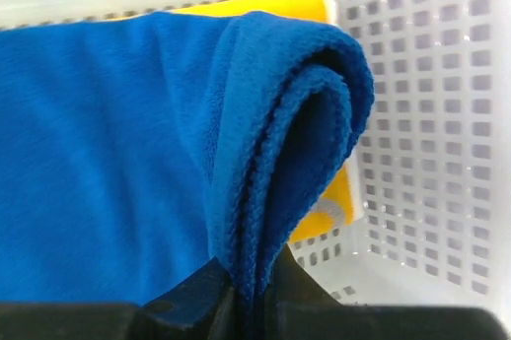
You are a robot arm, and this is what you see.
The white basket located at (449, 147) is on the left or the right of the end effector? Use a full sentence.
In this image, the white basket located at (449, 147) sits on the gripper's right.

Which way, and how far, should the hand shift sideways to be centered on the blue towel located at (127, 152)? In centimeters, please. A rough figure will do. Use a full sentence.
The horizontal offset in the image from the tool tip to the blue towel located at (127, 152) is 6 centimeters to the left.

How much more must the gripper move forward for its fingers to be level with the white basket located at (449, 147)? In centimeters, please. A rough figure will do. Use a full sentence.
Measured along the approach axis, the fingertips are short of the white basket located at (449, 147) by 5 centimeters.

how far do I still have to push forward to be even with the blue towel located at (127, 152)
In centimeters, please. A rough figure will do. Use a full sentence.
Ignoring sideways offset, the blue towel located at (127, 152) is ahead of the fingertips along the tool axis by 4 centimeters.

